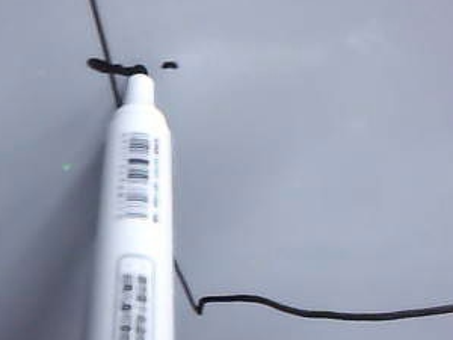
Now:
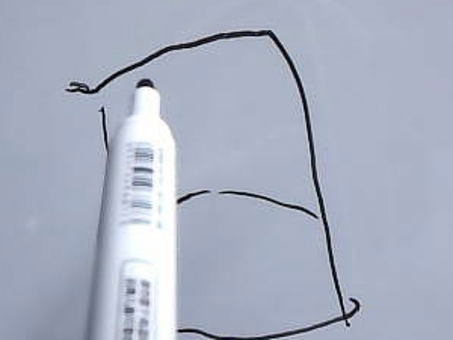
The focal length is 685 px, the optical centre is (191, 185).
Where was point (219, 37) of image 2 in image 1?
out of view
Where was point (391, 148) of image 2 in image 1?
out of view
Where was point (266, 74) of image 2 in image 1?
out of view
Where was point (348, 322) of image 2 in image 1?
out of view
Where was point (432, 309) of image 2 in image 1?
out of view
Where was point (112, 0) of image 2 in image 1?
out of view
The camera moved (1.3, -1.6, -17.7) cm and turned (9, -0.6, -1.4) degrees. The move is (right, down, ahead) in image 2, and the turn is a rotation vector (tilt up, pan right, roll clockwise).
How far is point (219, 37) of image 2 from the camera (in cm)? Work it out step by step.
In image 1: out of view, so can't triangulate
Depth by eye ~ 29.9 cm
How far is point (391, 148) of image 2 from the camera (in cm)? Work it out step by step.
In image 1: out of view, so can't triangulate
Depth by eye ~ 29.4 cm
